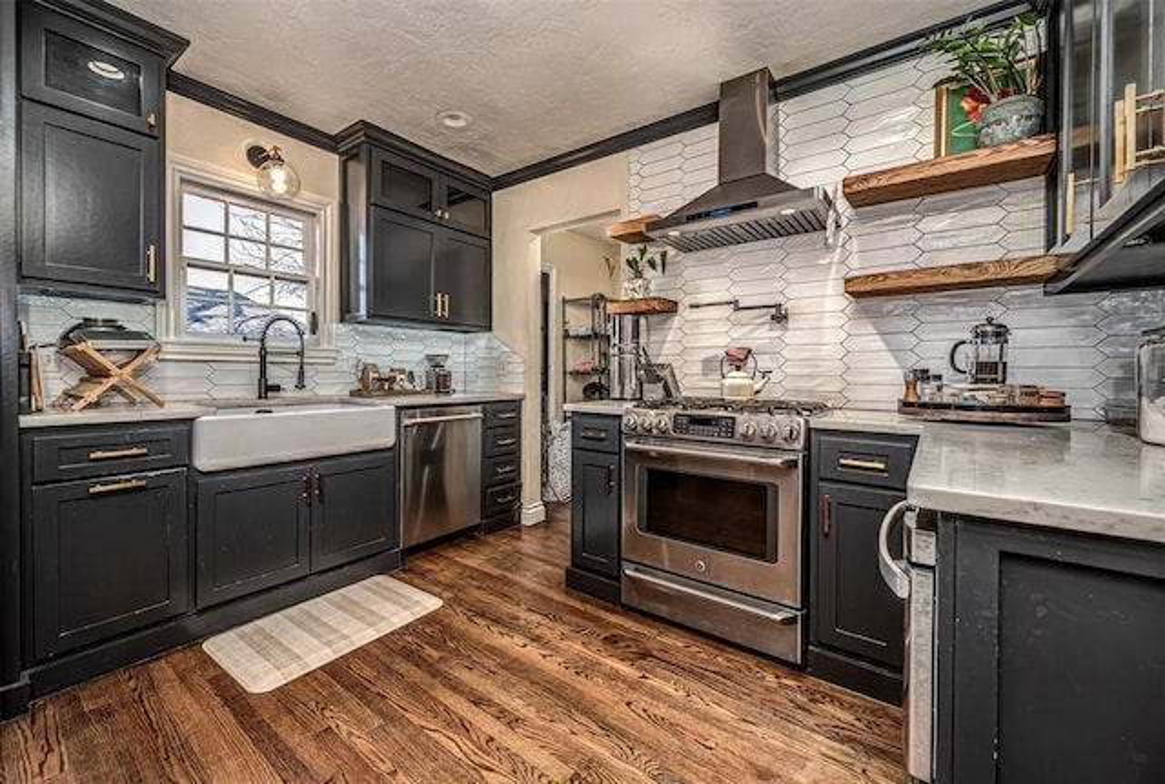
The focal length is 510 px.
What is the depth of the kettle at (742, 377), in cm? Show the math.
Edge pixels: (745, 347), (745, 401)
Physical size ≈ 27.6 cm
Size in pixels = 401 - 347 = 54 px
Depth = focal length × physical size / size in pixels = 510 × 27.6 / 54 = 260.7 cm
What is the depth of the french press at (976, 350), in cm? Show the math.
Edge pixels: (988, 316), (988, 384)
Physical size ≈ 27.6 cm
Size in pixels = 384 - 316 = 68 px
Depth = focal length × physical size / size in pixels = 510 × 27.6 / 68 = 207.0 cm
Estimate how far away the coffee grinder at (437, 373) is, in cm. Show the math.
Edge pixels: (439, 353), (439, 394)
Physical size ≈ 30.4 cm
Size in pixels = 394 - 353 = 41 px
Depth = focal length × physical size / size in pixels = 510 × 30.4 / 41 = 378.1 cm
